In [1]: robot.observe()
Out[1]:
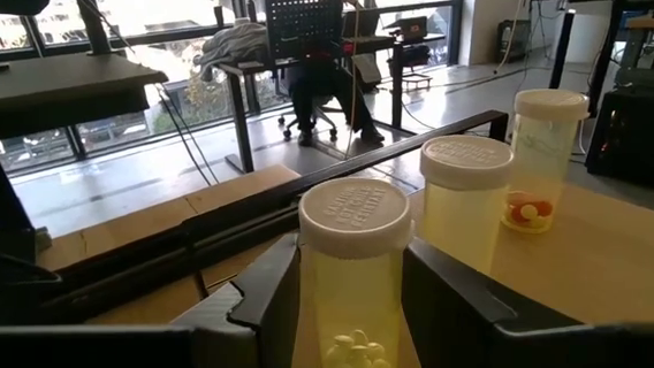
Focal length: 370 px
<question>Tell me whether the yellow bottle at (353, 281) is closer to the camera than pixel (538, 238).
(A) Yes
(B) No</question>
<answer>A</answer>
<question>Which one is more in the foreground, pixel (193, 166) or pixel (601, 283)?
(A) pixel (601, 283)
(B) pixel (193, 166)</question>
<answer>A</answer>
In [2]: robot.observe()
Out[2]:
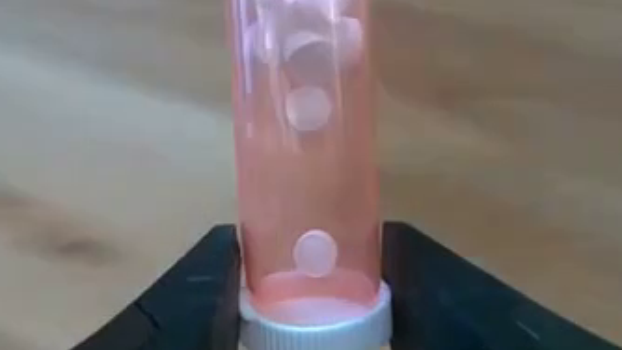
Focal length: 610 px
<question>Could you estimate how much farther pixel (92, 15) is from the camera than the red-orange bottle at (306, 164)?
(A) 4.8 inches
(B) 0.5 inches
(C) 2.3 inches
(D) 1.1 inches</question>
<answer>C</answer>
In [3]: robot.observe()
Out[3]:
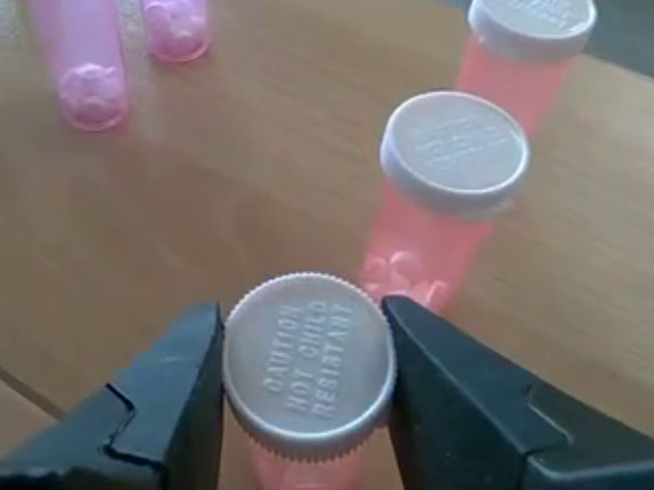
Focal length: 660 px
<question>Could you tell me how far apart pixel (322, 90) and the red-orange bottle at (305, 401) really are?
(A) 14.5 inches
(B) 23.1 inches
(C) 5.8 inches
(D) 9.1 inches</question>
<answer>C</answer>
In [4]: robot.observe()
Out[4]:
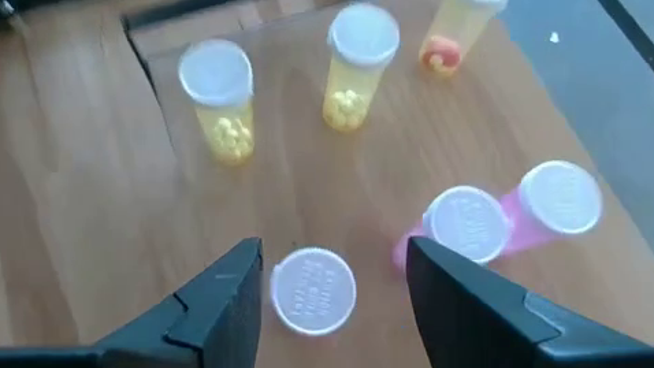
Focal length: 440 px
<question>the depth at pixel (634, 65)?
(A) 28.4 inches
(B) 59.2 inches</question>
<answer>B</answer>
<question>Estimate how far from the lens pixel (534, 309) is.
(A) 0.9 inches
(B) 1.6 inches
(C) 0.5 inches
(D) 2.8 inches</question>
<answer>D</answer>
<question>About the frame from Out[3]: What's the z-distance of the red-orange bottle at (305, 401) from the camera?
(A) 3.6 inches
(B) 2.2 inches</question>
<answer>A</answer>
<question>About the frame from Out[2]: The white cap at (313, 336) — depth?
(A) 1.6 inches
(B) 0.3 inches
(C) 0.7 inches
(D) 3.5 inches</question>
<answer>D</answer>
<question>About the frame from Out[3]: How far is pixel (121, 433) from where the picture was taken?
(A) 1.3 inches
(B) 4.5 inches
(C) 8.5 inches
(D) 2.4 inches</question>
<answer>D</answer>
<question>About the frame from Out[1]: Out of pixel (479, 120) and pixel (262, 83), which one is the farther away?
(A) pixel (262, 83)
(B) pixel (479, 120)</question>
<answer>A</answer>
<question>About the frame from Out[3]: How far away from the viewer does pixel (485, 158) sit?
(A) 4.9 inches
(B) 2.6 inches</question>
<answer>A</answer>
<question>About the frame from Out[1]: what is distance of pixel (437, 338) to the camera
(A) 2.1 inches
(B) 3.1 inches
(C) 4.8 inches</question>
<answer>B</answer>
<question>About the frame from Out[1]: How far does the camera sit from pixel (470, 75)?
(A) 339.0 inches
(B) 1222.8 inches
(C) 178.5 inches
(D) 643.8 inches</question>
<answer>C</answer>
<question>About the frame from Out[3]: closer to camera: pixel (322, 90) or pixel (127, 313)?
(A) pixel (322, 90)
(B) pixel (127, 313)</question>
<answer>B</answer>
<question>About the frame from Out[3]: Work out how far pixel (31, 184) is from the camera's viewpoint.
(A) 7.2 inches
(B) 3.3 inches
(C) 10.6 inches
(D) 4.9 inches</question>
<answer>A</answer>
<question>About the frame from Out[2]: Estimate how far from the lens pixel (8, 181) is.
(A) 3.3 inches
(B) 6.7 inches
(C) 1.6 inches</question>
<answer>B</answer>
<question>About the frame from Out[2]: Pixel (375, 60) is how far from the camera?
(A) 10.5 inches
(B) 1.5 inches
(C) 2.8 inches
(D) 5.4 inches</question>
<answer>D</answer>
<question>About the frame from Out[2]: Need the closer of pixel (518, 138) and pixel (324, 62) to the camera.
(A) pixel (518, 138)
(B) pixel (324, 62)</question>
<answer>B</answer>
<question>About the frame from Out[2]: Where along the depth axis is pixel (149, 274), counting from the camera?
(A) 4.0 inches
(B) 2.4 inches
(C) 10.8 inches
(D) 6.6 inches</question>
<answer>D</answer>
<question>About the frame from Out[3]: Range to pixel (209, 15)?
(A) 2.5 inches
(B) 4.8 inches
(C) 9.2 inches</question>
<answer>C</answer>
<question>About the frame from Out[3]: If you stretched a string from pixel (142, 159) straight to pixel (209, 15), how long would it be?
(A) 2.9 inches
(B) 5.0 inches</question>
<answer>A</answer>
